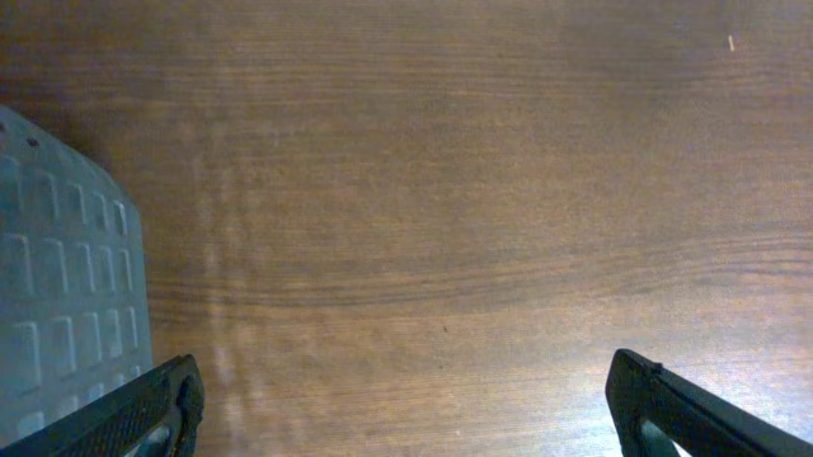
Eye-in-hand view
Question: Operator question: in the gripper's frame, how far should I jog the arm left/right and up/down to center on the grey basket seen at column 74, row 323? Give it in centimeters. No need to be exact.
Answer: It's 17 cm to the left and 7 cm down in the gripper's frame.

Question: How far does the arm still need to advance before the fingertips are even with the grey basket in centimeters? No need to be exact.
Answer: Close to 10 cm.

